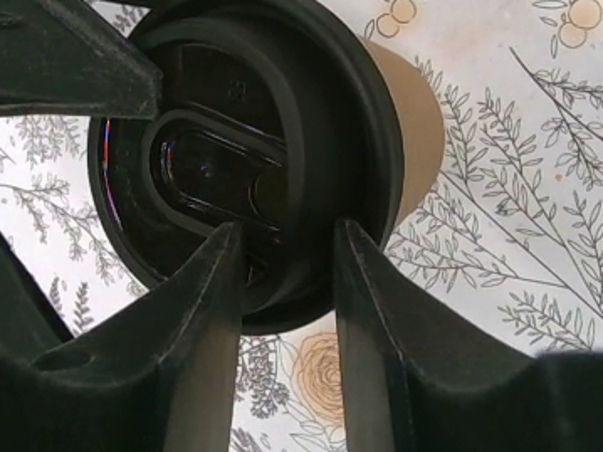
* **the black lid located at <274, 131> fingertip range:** 0.024 meters
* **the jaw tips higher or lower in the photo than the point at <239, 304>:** higher
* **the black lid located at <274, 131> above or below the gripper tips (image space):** above
